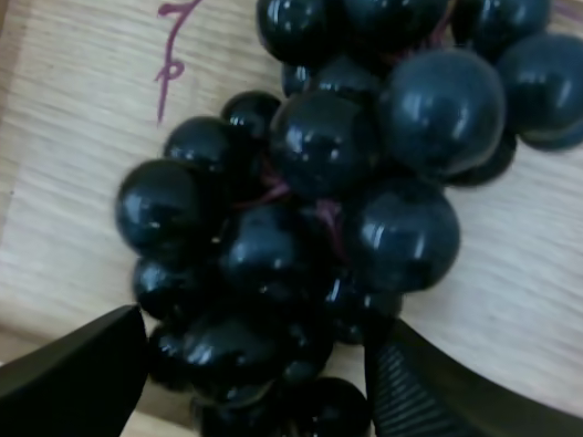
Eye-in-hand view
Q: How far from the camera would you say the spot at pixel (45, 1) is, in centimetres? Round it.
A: 13 centimetres.
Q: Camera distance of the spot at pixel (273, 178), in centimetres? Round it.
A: 10 centimetres.
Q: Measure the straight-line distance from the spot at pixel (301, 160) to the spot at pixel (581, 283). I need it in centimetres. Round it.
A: 10 centimetres.
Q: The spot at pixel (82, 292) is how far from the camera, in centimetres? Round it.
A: 14 centimetres.
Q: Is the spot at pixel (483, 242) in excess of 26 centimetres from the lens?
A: No.
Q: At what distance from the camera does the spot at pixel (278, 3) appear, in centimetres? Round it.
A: 9 centimetres.
